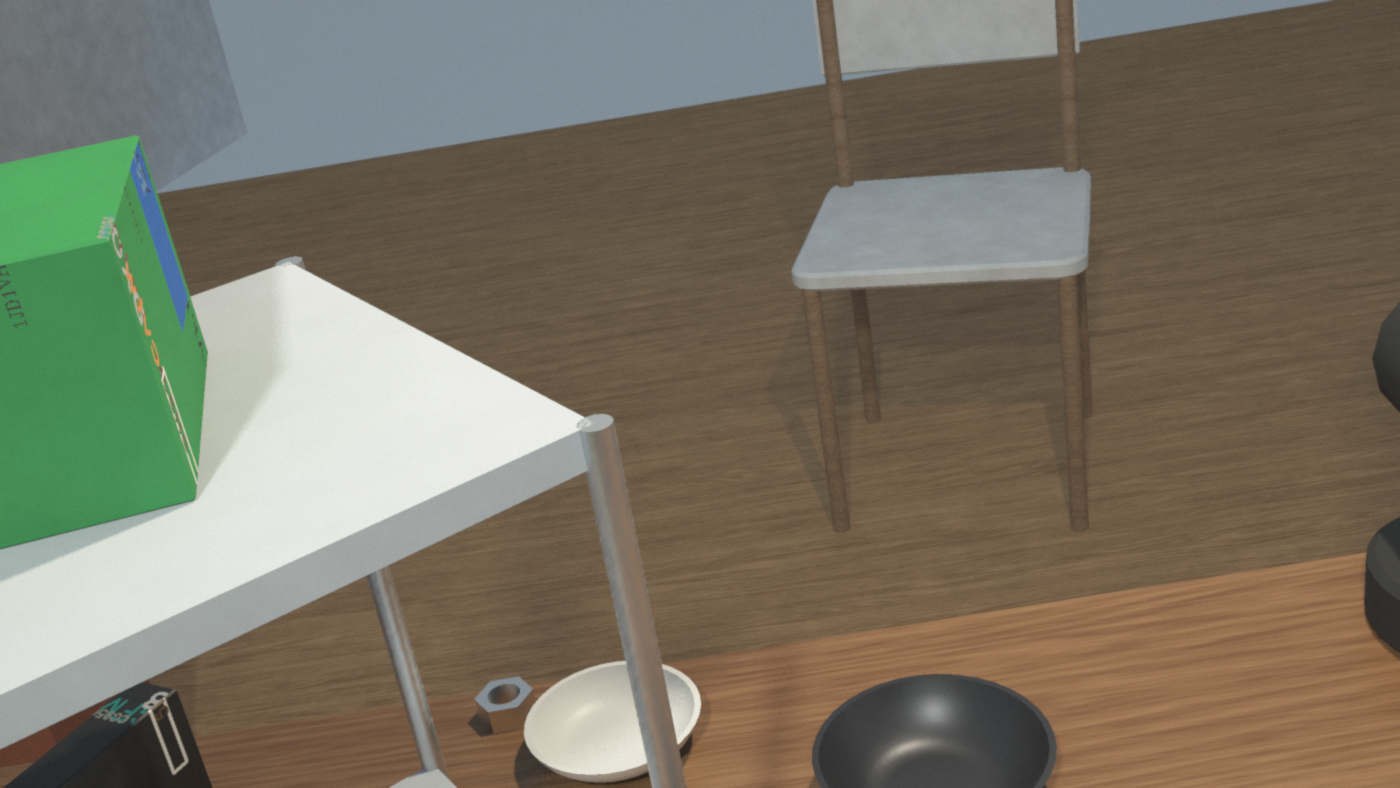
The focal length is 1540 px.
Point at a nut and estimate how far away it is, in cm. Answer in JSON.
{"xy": [505, 704], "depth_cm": 76.1}
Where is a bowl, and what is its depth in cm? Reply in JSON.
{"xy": [602, 723], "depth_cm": 75.2}
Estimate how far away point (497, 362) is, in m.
3.367
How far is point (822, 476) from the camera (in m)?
2.696
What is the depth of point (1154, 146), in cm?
397.9
